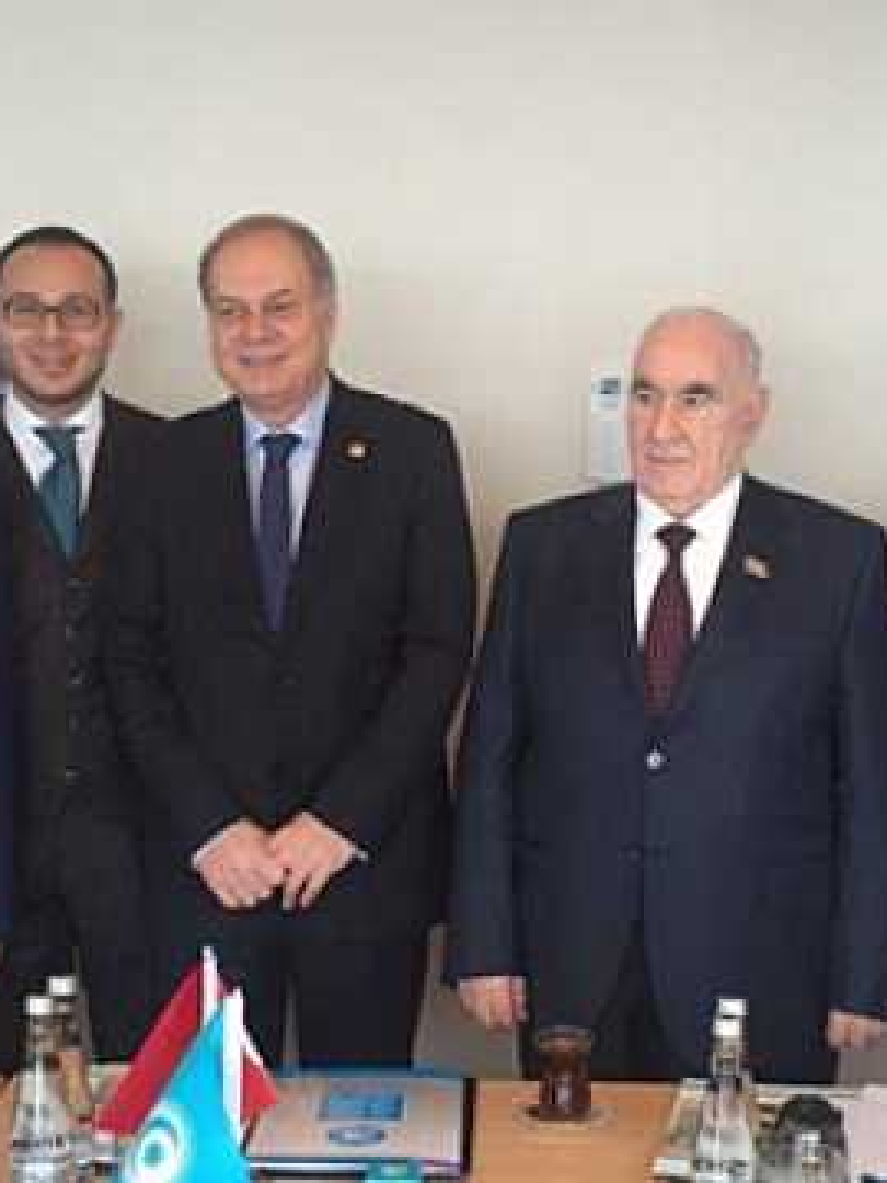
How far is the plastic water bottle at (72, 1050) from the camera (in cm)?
209.0
